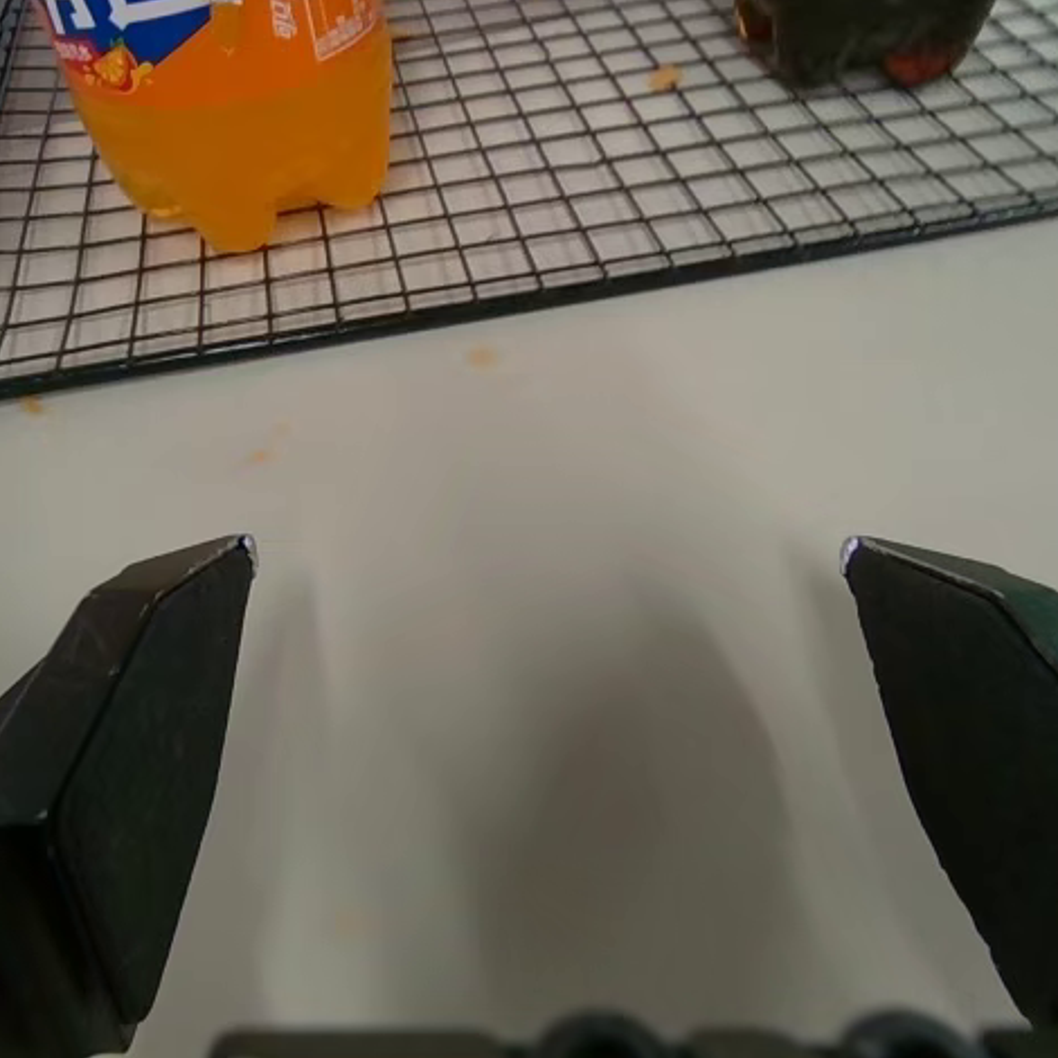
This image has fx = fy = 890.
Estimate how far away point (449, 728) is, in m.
0.12
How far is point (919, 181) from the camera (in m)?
0.19
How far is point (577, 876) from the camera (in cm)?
10.2
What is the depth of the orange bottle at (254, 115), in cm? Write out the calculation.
Real size ≈ 5.8 cm
Edges: (82, 115), (388, 115)
Size in pixels = 388 - 82 = 306 px
Distance from the camera = focal length × real size / size in pixels = 890 × 5.8 / 306 = 16.9 cm
